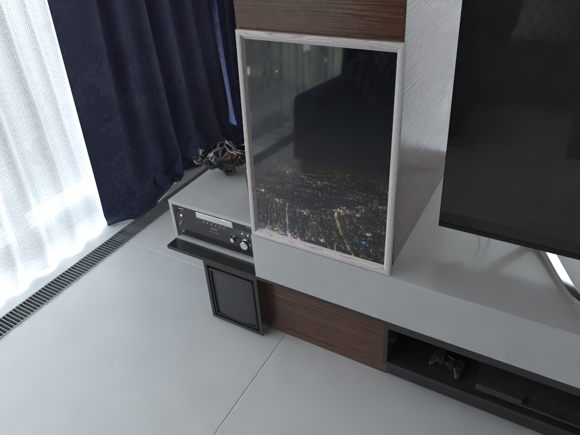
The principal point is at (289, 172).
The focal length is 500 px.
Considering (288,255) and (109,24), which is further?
(109,24)

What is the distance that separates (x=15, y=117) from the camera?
2183 mm

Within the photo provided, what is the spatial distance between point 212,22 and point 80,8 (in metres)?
0.98

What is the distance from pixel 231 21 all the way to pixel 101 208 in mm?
1395

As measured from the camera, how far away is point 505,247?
1604 mm

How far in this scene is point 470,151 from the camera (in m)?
1.42

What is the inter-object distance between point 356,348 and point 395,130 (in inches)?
36.1

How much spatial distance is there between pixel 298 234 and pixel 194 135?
168cm

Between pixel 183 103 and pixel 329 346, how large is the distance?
68.2 inches

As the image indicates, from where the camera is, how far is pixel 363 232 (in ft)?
4.96

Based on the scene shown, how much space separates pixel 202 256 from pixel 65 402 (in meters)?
0.70

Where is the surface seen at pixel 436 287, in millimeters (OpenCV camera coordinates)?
(429, 336, 1467)

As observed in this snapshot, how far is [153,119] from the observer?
9.48 feet

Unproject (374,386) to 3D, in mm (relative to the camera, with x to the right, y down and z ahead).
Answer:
(297, 754, 1769)

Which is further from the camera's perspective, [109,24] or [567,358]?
[109,24]

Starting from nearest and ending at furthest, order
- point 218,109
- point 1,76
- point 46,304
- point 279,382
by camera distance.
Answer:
point 279,382, point 1,76, point 46,304, point 218,109

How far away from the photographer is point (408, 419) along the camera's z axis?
1.65 m

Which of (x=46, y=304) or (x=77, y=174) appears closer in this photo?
(x=46, y=304)

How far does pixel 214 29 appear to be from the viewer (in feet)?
10.5

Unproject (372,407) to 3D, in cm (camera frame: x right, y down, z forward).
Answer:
(28, 80, 170)

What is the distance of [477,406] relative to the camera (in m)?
1.66

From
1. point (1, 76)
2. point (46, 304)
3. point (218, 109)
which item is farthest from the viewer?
point (218, 109)

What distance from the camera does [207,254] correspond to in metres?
1.97
